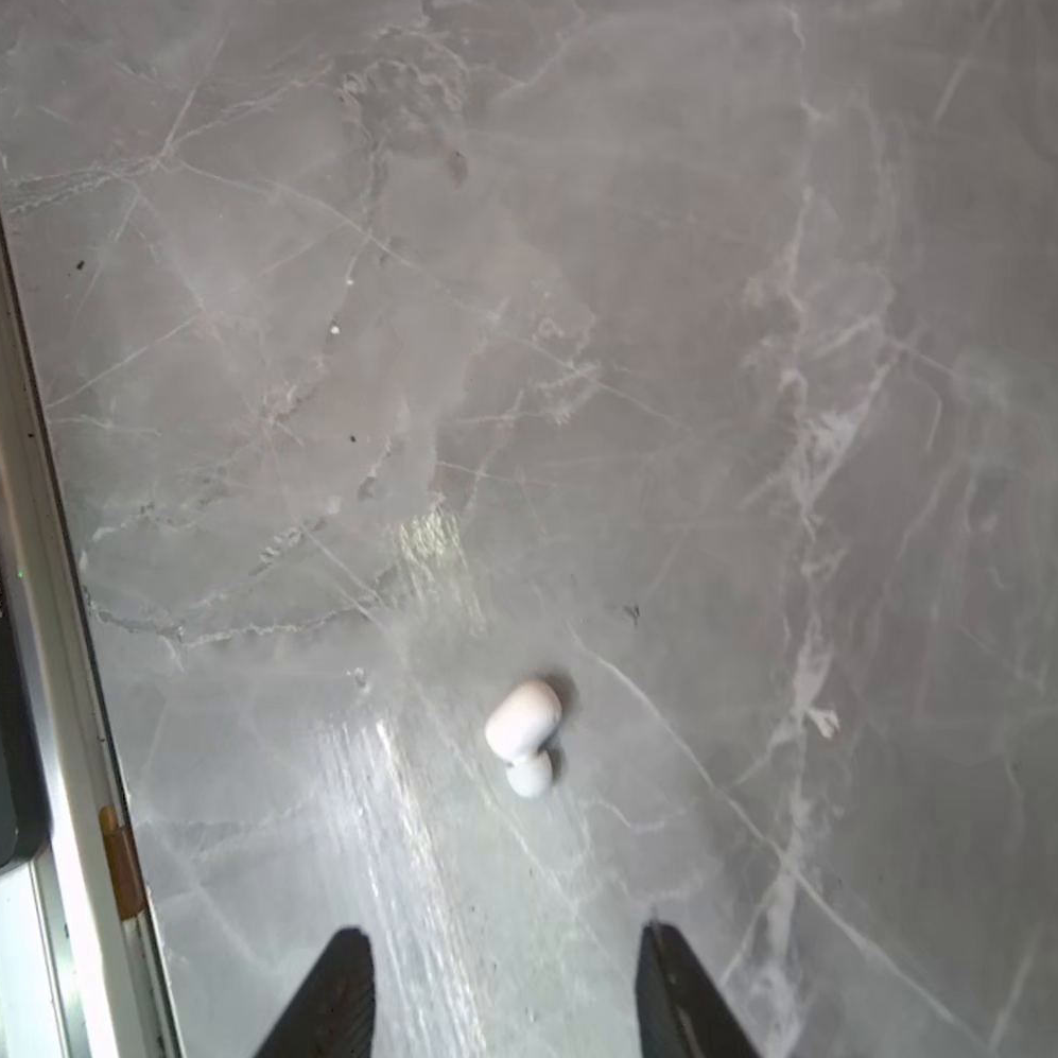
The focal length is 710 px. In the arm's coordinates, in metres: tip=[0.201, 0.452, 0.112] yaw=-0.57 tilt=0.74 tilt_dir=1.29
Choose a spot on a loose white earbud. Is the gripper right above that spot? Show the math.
Loose white earbud: at (521, 731)
Where the gripper would land: (591, 849)
Offset right in the image ≈ -0.016 m
Offset up in the image ≈ 0.028 m
Image right, in the arm's axes = (cos(yaw), sin(yaw)) = (cos(-0.57), sin(-0.57)) = (0.842, -0.540)
Image up, in the arm's axes = (-sin(yaw), cos(yaw)) = (0.540, 0.842)
Move = offset right · image right + offset up · image up = -0.016 · (0.842, -0.540) + 0.028 · (0.540, 0.842) = (0.002, 0.032) m
Goal = tip + move = (0.201, 0.452) + (0.002, 0.032) = (0.203, 0.484) m
Distance to move = √(0.002² + 0.032²) = 0.032 m
Lined up (within 0.02 m)? 0.032 ≥ 0.02, so no
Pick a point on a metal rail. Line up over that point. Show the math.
Metal rail: at (38, 620)
Where the gripper would land: (591, 849)
Offset right in the image ≈ -0.187 m
Offset up in the image ≈ 0.064 m
Image right, in the arm's axes = (cos(yaw), sin(yaw)) = (cos(-0.57), sin(-0.57)) = (0.842, -0.540)
Image up, in the arm's axes = (-sin(yaw), cos(yaw)) = (0.540, 0.842)
Move = offset right · image right + offset up · image up = -0.187 · (0.842, -0.540) + 0.064 · (0.540, 0.842) = (-0.123, 0.155) m
Goal = tip + move = (0.201, 0.452) + (-0.123, 0.155) = (0.078, 0.607) m
Distance to move = √((-0.123)² + 0.155²) = 0.198 m
Lined up before the move (within 0.02 m)? 0.198 ≥ 0.02, so no
